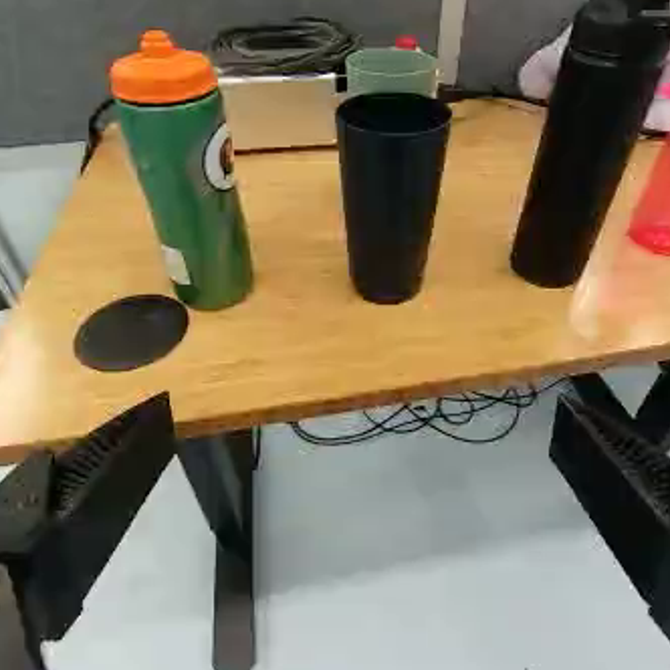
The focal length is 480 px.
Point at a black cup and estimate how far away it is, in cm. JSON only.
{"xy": [390, 204], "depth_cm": 37.5}
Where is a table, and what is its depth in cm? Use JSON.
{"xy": [287, 360], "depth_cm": 40.1}
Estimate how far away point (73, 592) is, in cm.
12.0
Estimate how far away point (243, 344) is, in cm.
41.4
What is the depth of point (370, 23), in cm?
80.4
